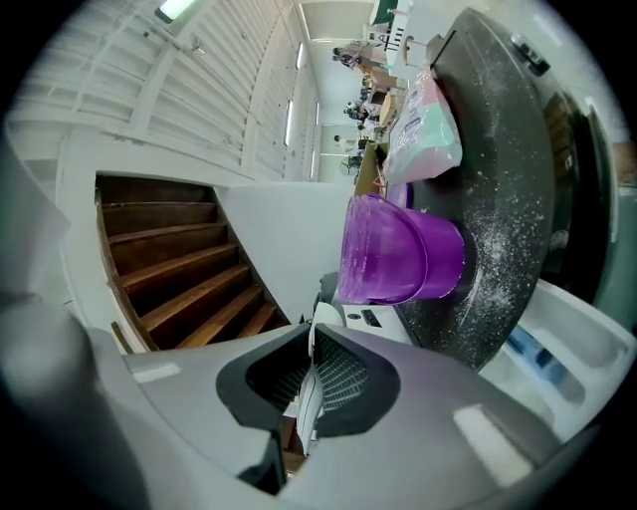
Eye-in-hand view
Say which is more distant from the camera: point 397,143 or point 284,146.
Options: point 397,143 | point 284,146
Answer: point 284,146
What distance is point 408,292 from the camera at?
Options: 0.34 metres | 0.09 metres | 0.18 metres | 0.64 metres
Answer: 0.18 metres
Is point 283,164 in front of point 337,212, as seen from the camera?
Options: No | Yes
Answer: No
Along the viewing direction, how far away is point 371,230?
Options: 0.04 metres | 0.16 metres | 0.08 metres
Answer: 0.16 metres
